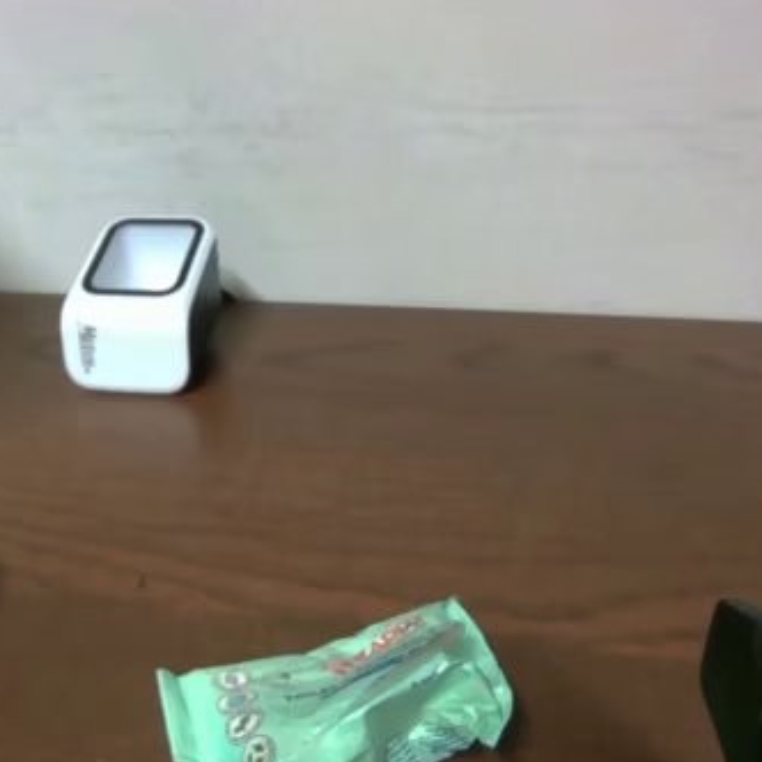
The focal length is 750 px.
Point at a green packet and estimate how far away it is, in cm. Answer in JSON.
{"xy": [308, 726], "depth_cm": 24.3}
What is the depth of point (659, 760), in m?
0.261
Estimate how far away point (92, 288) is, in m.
0.493
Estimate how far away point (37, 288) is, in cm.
66.8
